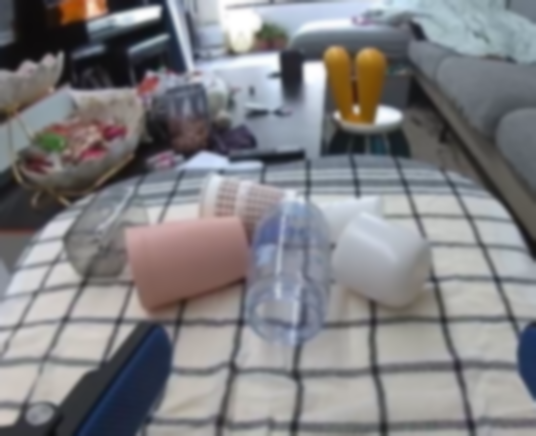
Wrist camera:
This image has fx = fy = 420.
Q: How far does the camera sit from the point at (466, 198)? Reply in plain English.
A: 0.46 m.
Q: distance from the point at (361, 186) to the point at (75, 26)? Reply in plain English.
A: Close to 2.30 m.
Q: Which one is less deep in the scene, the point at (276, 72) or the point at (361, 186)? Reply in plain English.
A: The point at (361, 186).
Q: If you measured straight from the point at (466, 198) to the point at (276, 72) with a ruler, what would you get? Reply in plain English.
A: Roughly 1.27 m.
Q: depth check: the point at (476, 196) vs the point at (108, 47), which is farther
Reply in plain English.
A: The point at (108, 47), I'd say.
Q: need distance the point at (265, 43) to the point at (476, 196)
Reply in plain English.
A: Looks like 4.52 m.
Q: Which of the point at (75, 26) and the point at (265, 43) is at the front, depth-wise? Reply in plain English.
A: The point at (75, 26) is the nearer one.
